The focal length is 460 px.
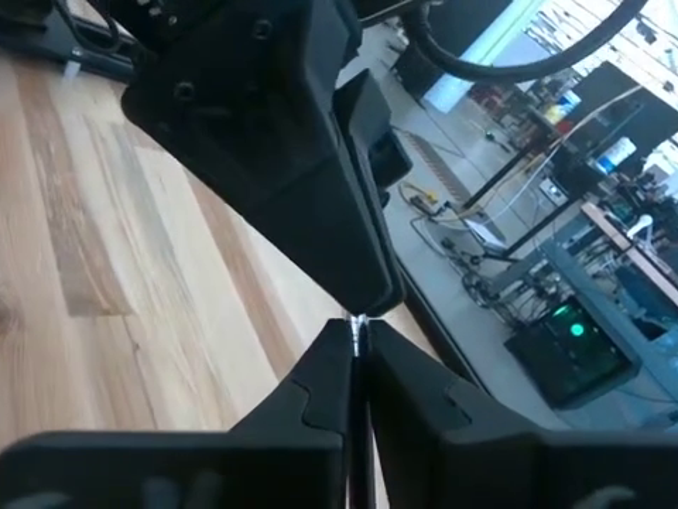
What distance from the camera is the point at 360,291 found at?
0.353 ft

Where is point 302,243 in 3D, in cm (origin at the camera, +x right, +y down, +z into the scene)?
(-0.9, -0.3, 11.1)

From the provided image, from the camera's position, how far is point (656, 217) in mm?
2971

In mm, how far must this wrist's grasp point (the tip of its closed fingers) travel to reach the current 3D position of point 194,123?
69

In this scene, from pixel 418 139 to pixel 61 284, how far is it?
4.615m

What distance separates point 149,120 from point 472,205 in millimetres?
3787

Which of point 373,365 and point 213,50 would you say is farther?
point 213,50

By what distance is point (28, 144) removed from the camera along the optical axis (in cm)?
33.3

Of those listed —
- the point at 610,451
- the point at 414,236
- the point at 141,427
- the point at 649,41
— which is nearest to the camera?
the point at 610,451

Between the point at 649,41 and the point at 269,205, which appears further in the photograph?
the point at 649,41

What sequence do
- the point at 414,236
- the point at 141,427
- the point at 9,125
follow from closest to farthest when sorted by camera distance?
1. the point at 141,427
2. the point at 9,125
3. the point at 414,236

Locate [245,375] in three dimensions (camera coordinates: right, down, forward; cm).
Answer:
(-6.6, 8.5, 31.9)

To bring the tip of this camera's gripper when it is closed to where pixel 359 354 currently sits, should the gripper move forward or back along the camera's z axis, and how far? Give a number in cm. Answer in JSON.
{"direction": "back", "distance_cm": 1.7}

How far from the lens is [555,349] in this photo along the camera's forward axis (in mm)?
2724

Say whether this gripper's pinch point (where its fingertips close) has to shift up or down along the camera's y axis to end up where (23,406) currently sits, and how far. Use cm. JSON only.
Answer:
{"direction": "down", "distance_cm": 5.7}

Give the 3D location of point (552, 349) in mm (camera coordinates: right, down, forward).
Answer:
(1239, 555, 2733)

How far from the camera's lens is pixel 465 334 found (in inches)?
102.66

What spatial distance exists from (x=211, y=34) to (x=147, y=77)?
0.061ft

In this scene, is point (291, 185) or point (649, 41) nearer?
point (291, 185)

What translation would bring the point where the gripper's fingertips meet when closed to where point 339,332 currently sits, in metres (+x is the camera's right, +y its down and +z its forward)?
(-0.004, -0.002, -0.013)

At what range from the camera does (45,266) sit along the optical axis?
27.7 cm

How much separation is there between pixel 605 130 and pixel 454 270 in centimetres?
127.9

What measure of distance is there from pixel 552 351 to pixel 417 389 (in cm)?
298.0

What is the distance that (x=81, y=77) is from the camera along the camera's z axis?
43.1cm

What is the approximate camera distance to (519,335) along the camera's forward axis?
111.92 inches

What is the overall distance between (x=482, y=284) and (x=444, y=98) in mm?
3103

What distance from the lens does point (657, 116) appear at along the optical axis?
282.5 cm
